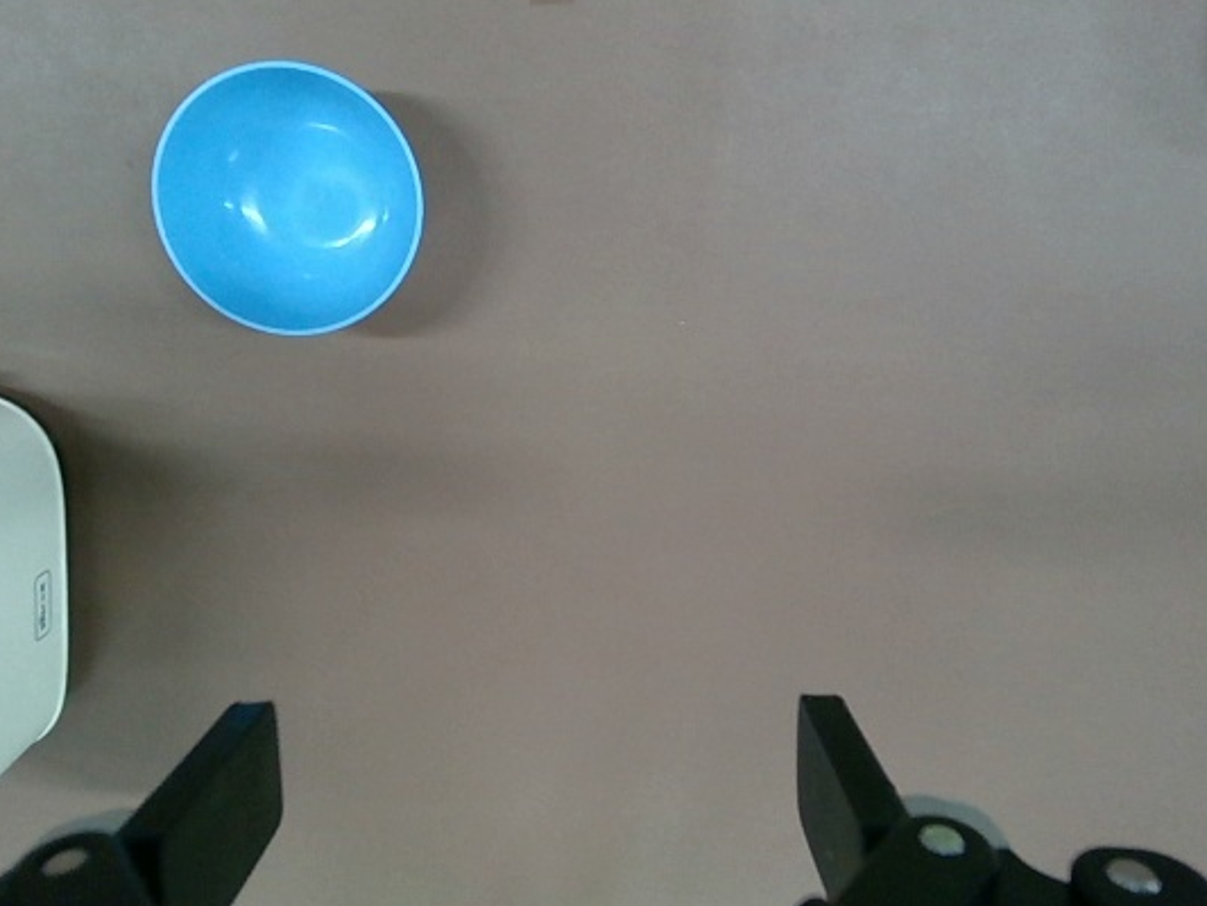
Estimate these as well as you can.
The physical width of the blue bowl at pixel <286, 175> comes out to 13.4 cm.
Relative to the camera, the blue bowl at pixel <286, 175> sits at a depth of 47.8 cm.
